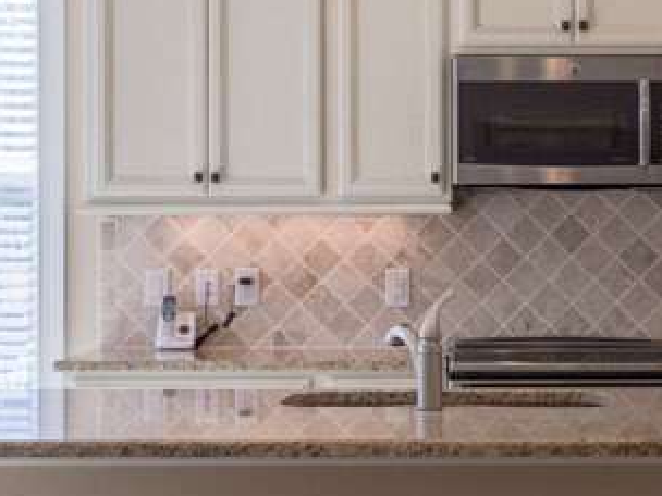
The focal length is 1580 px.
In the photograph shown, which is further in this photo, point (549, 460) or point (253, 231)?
point (253, 231)

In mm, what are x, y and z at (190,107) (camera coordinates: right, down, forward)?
(-410, -418, 4787)

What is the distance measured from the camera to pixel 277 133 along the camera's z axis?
15.6 feet

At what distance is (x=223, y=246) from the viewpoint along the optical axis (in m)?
5.13

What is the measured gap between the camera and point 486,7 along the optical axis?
4.62 metres

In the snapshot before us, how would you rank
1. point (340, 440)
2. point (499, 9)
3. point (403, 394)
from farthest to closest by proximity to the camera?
point (499, 9) → point (403, 394) → point (340, 440)

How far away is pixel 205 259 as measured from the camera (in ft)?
16.9

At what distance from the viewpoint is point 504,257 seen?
16.4 feet

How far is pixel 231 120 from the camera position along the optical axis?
15.7ft

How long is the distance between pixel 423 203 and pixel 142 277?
0.98 m

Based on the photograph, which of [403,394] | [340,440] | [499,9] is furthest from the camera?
[499,9]

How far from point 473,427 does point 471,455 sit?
189mm

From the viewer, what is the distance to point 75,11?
202 inches

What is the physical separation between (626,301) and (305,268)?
103cm

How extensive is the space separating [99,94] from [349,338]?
108cm

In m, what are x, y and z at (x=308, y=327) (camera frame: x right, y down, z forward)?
(-0.07, 0.25, 5.09)

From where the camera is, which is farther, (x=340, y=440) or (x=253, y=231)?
(x=253, y=231)

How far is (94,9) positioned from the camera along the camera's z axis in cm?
480

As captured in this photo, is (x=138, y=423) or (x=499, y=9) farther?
(x=499, y=9)

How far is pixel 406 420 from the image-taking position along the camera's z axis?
9.47 feet

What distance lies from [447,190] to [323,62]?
532 millimetres

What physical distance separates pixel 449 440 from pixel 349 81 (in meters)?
2.27

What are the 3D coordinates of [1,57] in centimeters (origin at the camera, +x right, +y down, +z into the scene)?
(-103, -60, 517)
